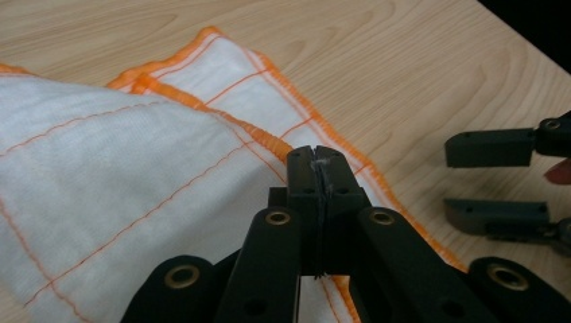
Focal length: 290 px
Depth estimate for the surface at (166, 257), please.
Roughly 0.132 m.
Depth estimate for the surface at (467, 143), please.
Roughly 0.160 m.
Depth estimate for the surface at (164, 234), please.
Roughly 0.137 m.
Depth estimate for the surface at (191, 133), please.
Roughly 0.165 m.
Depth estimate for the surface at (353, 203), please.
Roughly 0.079 m.
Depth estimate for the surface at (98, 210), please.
Roughly 0.136 m.
